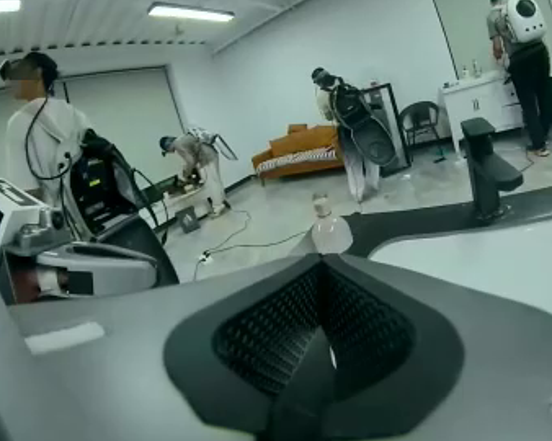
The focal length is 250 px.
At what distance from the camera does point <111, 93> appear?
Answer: 3.25 metres
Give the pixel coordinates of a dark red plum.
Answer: I can't answer that: there isn't a dark red plum in the photo.
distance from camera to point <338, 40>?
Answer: 2.76 metres
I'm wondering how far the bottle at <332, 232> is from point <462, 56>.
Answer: 3.29 metres
